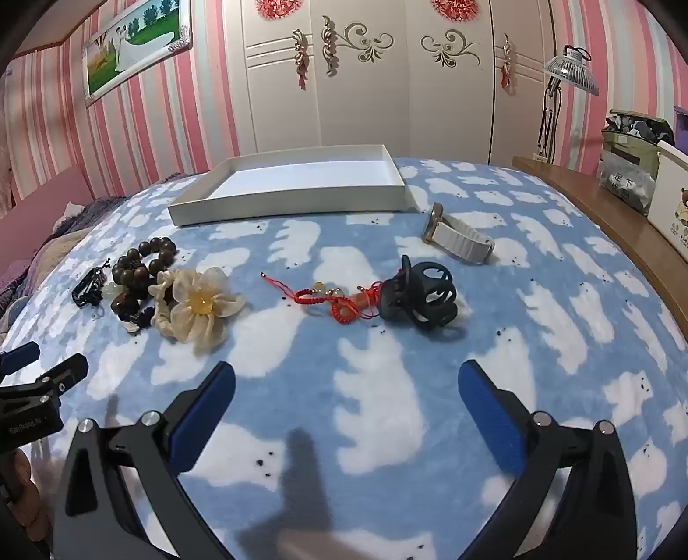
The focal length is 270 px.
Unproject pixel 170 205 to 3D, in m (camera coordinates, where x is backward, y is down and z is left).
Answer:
(-0.318, -0.108, 0.249)

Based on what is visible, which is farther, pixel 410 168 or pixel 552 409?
pixel 410 168

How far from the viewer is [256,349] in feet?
0.578

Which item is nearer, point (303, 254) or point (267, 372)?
point (267, 372)

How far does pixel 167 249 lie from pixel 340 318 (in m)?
0.229

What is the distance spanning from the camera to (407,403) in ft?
0.462

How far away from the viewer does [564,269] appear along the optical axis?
0.223m

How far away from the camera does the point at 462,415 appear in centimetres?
13.0

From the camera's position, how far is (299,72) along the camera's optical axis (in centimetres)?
90.6

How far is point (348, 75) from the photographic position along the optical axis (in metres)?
0.912

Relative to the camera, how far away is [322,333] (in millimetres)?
185

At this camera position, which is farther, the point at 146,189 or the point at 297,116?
the point at 297,116

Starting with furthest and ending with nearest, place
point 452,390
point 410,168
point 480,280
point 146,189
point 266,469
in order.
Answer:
point 146,189
point 410,168
point 480,280
point 452,390
point 266,469

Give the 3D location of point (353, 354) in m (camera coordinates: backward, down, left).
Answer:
(-0.170, 0.049, -0.006)

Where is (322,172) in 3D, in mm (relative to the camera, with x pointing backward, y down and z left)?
(-455, -192, 39)

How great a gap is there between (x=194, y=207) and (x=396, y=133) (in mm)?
1041

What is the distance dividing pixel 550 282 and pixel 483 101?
3.802 feet

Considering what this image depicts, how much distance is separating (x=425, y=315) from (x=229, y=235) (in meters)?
0.248

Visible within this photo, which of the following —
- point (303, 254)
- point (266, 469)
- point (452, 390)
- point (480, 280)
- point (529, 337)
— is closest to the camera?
point (266, 469)

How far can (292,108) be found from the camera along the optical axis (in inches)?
40.13

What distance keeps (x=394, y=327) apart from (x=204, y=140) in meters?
2.100

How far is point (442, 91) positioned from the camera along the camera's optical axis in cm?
92.0

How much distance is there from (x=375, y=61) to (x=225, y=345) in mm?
1219
